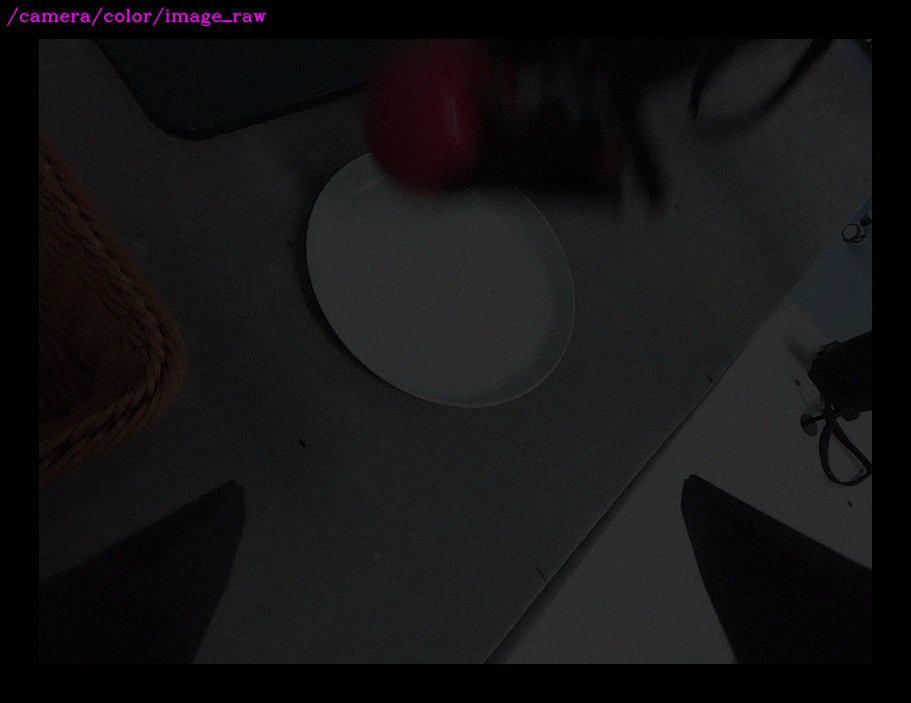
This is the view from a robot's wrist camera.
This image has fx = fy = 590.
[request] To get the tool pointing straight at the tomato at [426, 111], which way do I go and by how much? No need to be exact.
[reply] Left by 1 cm; up by 8 cm.
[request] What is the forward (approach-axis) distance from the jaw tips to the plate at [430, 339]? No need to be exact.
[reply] 25 cm.
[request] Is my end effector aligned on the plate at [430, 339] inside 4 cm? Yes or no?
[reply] No.
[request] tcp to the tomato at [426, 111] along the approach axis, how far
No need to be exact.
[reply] 12 cm.
